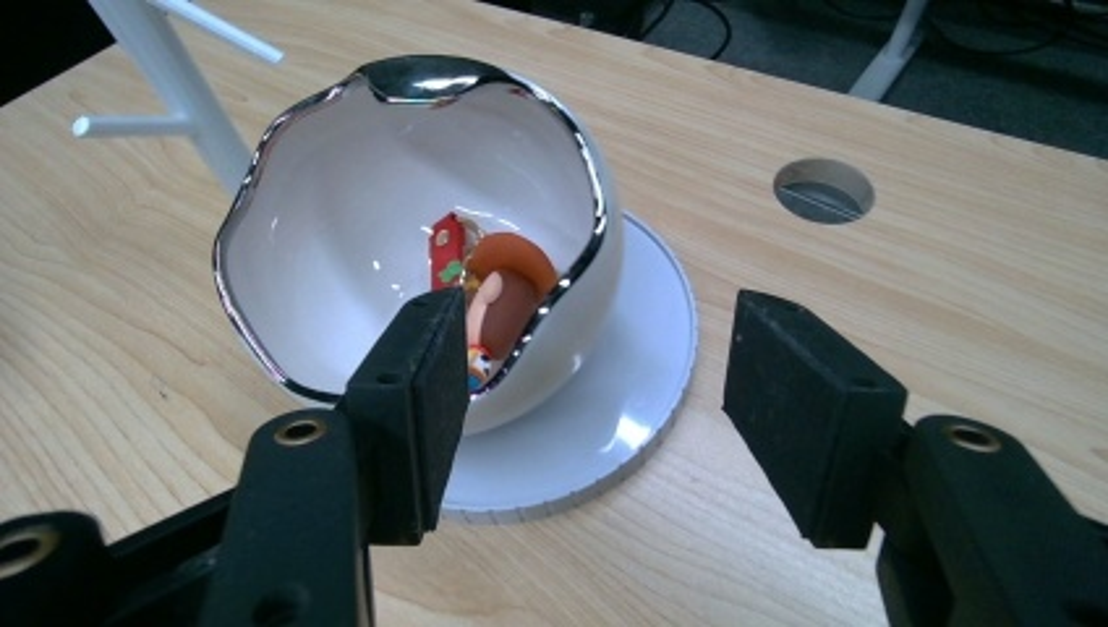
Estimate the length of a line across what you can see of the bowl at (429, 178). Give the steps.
Real size: about 13.5 cm
Opposite edges: (232, 202), (618, 273)
Size in pixels = sqrt((618 - 232)^2 + (273 - 202)^2) = 392 px
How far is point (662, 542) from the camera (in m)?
0.204
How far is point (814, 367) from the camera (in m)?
0.078
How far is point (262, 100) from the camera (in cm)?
39.6
